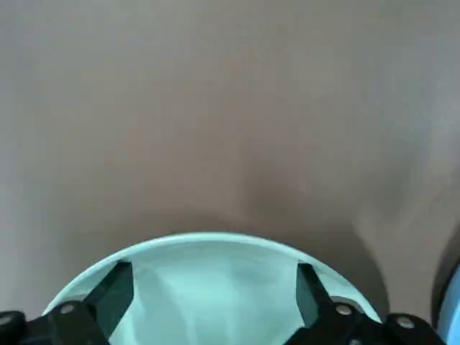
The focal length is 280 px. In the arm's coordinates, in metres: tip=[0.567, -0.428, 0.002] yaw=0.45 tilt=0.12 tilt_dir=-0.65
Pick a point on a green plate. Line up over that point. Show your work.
Green plate: at (215, 261)
Spot straight below the gripper: (216, 266)
Offset right in the image ≈ 0.000 m
Offset up in the image ≈ 0.007 m
Image right, in the arm's axes = (cos(yaw), sin(yaw)) = (cos(0.45), sin(0.45)) = (0.900, 0.435)
Image up, in the arm's axes = (-sin(yaw), cos(yaw)) = (-0.435, 0.900)
Move = offset right × image right + offset up × image up = 0.000 × (0.900, 0.435) + 0.007 × (-0.435, 0.900) = (-0.003, 0.006) m
New position = tip + move = (0.567, -0.428) + (-0.003, 0.006) = (0.564, -0.422) m
Distance to move = √((-0.003)² + 0.006²) = 0.007 m
Already lined up (within 0.02 m)? 0.007 < 0.02, so yes
